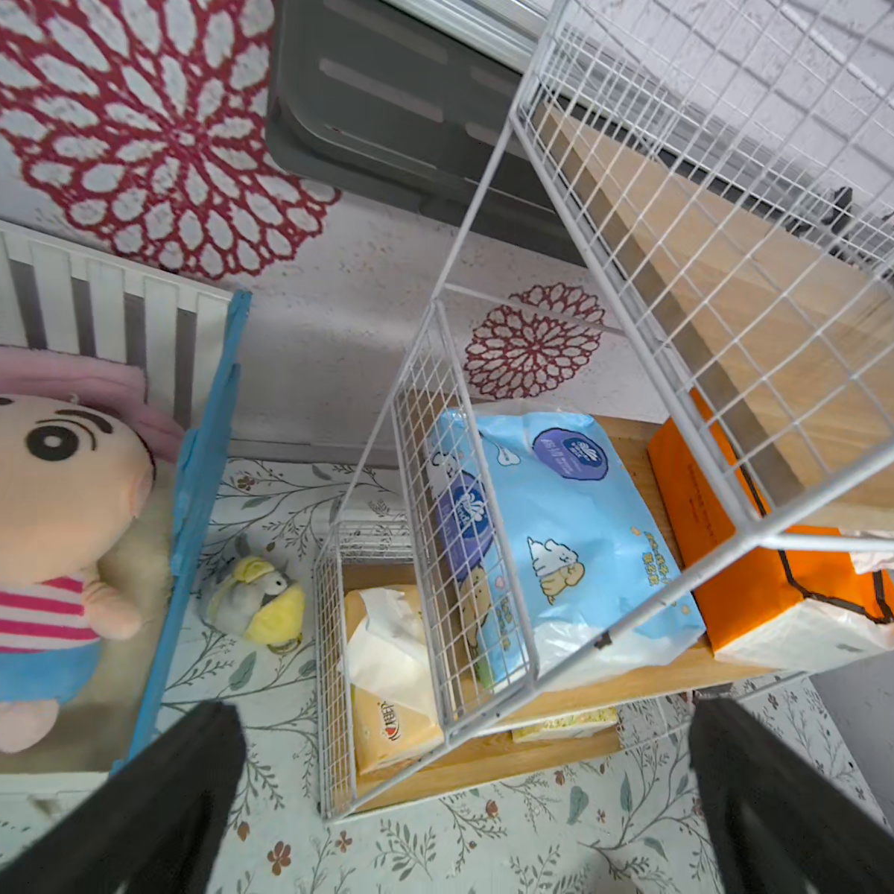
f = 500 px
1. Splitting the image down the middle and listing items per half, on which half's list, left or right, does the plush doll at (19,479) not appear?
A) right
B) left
A
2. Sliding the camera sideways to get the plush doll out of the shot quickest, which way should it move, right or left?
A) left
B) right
B
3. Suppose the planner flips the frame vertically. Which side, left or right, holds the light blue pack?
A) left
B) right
B
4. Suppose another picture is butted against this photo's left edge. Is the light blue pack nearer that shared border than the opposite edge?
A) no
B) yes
A
